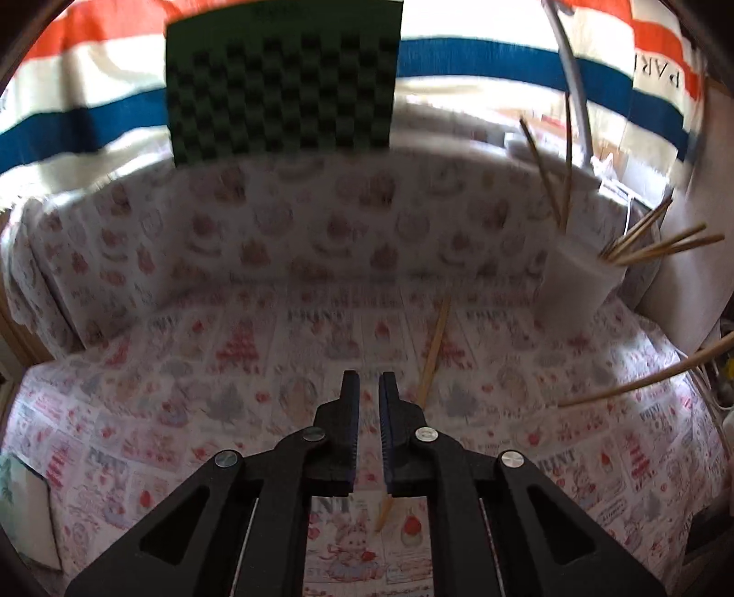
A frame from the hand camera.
Does the spot at pixel (158, 446) sit beyond the 0.1 m mark from the camera? Answer yes or no.

Yes.

In this picture, how far from the camera is the desk at pixel (184, 404)? Roughly is fine.

Approx. 0.17 m.

Given 0.19 m, is the spot at pixel (473, 120) nearer the camera than that? Answer yes or no.

No.

How far into the scene is the spot at pixel (375, 461), counting from the camera? Roughly is fine.

Approx. 0.16 m.

What's the camera's distance to the spot at pixel (201, 314)? Roughly is fine.

Approx. 0.25 m.

Straight-line distance, the spot at pixel (201, 314) to the desk at pixel (184, 404)? Roughly is fine.

Approx. 0.10 m.

How far does the spot at pixel (205, 262) sit from the spot at pixel (164, 267)? Roughly is fine.

Approx. 0.05 m.

